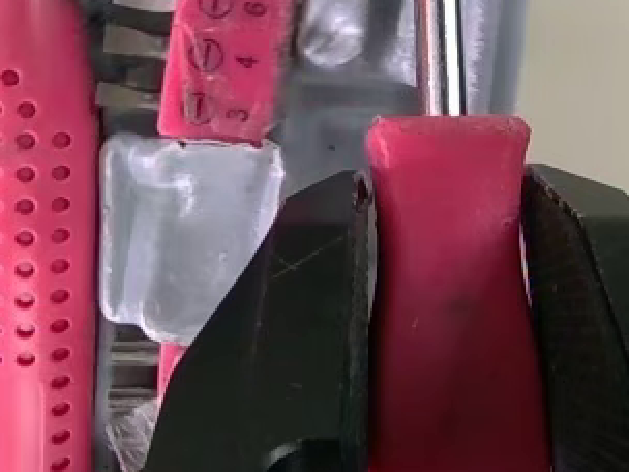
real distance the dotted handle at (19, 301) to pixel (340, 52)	6.1cm.
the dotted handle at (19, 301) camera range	12.7cm.
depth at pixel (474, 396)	8.2cm.
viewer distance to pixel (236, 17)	11.6cm.
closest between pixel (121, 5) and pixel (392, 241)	Pixel (392, 241).
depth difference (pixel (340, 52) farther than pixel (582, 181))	3.5cm.
